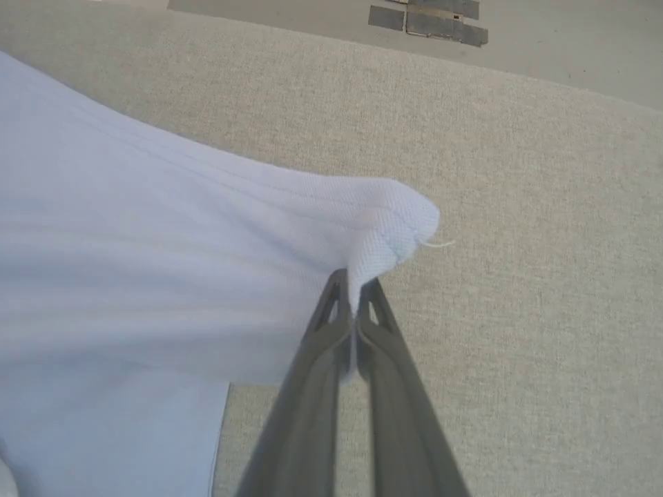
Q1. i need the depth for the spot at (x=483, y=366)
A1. 0.208 m

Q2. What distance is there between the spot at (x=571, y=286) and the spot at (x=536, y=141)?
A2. 0.108 m

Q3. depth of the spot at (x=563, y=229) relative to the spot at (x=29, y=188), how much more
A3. 0.031 m

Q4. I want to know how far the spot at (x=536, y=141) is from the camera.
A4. 0.247 m

